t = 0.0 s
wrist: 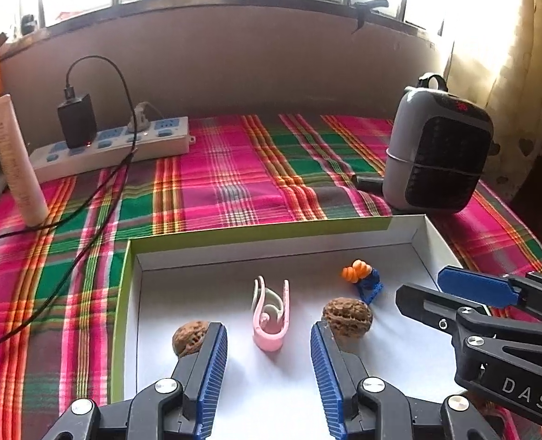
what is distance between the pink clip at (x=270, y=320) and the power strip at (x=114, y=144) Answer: 298 millimetres.
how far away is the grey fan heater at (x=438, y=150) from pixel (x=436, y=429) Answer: 245 millimetres.
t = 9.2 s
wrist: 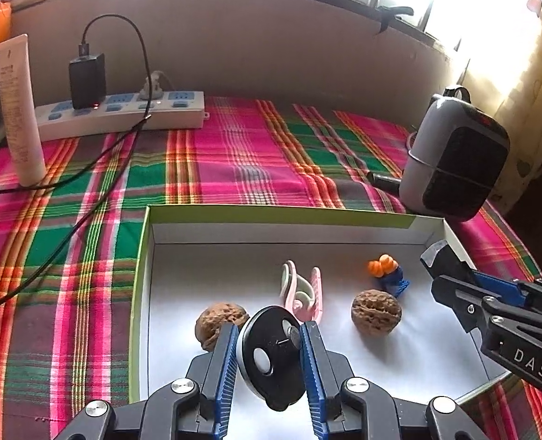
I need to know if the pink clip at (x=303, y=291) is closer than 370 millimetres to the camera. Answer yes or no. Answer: Yes.
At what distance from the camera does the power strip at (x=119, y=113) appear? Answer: 287 millimetres.
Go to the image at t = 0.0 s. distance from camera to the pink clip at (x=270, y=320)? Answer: 169 millimetres.
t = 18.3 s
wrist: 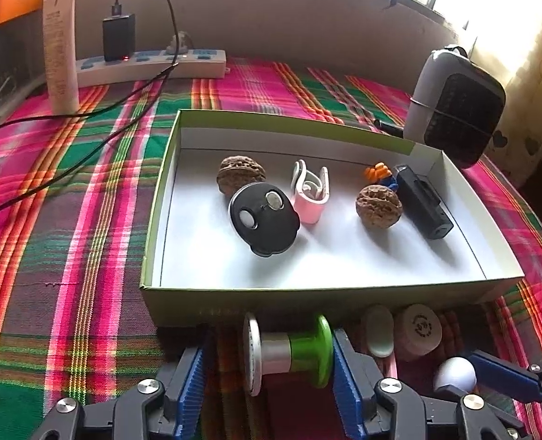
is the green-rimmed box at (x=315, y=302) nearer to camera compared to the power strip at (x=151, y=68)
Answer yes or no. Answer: Yes.
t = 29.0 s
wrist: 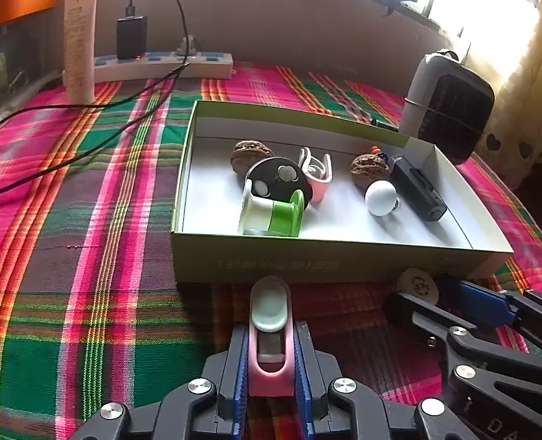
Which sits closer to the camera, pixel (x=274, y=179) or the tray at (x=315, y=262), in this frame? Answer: The tray at (x=315, y=262).
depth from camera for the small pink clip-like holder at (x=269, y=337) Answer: 104 millimetres.
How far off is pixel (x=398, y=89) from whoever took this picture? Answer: 606 millimetres.
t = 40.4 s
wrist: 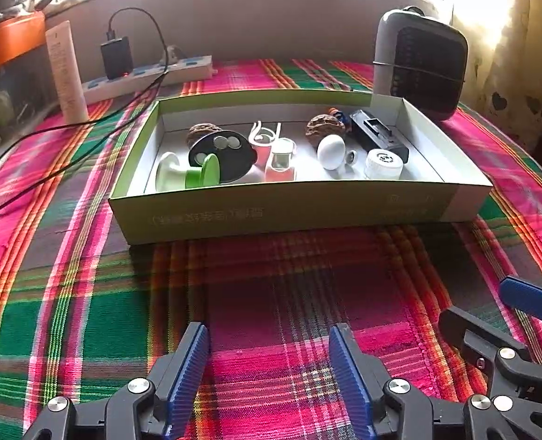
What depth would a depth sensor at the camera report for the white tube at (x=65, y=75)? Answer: 257 millimetres.
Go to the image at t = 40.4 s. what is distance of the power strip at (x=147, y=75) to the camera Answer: 370 millimetres.
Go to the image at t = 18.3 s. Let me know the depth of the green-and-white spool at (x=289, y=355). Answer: 100 millimetres.
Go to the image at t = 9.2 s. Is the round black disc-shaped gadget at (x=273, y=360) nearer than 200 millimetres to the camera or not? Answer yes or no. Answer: Yes.
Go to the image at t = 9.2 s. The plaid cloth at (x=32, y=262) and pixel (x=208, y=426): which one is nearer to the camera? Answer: Pixel (x=208, y=426).
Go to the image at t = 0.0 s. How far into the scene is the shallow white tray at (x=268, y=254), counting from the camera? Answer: 219 millimetres.
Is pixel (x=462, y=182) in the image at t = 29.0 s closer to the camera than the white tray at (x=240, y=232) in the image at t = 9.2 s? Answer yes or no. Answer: No.
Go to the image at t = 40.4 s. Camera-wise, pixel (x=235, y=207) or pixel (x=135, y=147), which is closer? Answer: Pixel (x=235, y=207).
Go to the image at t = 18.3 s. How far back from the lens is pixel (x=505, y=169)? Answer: 634 millimetres.
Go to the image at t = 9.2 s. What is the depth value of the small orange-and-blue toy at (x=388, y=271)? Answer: 189 millimetres.
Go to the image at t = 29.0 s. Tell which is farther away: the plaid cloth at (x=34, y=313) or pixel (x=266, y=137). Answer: Pixel (x=266, y=137).
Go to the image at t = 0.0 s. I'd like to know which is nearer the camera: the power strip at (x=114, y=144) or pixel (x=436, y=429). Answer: Pixel (x=436, y=429).
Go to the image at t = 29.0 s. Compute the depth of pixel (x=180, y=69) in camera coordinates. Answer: 323 millimetres.
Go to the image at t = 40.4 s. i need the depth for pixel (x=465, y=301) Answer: 132 millimetres.
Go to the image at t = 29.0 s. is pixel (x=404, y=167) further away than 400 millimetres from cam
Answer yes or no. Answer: No.
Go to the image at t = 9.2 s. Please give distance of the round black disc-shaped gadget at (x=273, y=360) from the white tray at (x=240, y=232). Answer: 106 millimetres.
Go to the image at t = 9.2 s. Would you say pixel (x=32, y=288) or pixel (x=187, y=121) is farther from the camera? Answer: Pixel (x=187, y=121).
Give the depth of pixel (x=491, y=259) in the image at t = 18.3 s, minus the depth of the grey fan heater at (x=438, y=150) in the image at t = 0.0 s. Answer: -53 millimetres.
